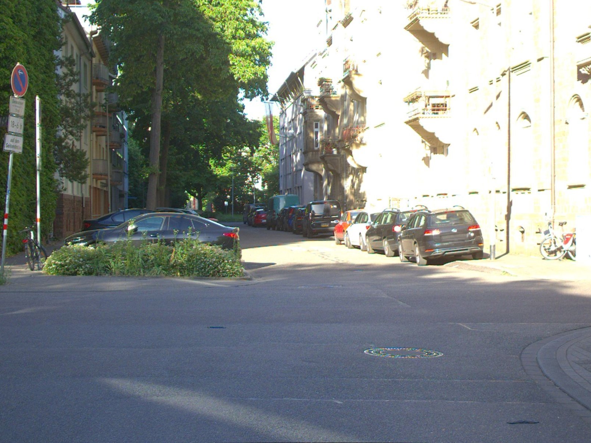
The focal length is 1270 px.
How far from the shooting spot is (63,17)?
44896 millimetres

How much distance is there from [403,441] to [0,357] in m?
5.26

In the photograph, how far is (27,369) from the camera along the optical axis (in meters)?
11.0

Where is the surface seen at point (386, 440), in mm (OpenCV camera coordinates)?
(567, 1362, 7906)

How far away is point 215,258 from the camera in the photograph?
88.3 feet

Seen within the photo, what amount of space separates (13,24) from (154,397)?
77.7 ft

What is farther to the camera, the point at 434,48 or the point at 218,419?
the point at 434,48

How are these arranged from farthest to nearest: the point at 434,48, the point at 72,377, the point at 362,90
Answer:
the point at 362,90 > the point at 434,48 > the point at 72,377

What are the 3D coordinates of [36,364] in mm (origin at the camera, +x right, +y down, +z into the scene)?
(-2314, 1273, 11341)

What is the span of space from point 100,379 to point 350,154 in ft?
216

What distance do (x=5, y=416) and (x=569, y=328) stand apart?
8.35m

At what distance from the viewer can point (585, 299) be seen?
18.6 metres

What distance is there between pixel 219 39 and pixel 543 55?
19.6 m

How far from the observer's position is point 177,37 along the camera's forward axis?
46.1 m

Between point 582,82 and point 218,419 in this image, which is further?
point 582,82

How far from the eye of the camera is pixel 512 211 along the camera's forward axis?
38.4m

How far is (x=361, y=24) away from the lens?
73.2 m

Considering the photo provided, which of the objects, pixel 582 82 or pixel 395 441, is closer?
pixel 395 441

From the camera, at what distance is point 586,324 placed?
15.5 meters

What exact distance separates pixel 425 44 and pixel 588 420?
146 ft

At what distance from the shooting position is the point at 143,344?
1291 cm

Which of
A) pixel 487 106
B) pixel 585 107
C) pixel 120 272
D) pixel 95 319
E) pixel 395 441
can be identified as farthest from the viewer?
pixel 487 106

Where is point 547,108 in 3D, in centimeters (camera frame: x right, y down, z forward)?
(676, -300, 3374)
